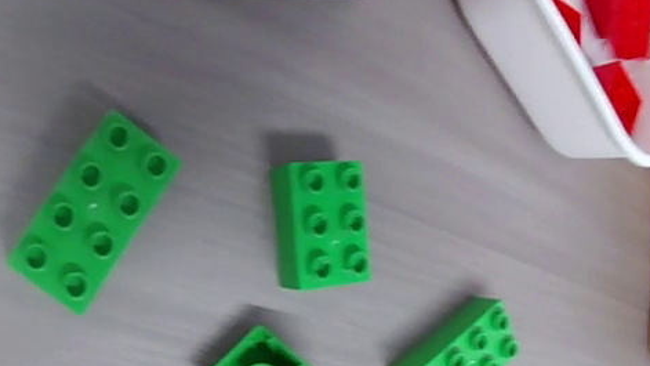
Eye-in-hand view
Question: If the gripper fingers can only open to 2 centimetres, is the green brick at (318, 194) narrow enough to fit between them?
Answer: No

Question: The green lego at (73, 243) is the destination. Which way should the green brick at (318, 194) be pushed: left or right?
Answer: Left

Question: Is the green lego at (73, 243) less than 2 centimetres wide?
Answer: No

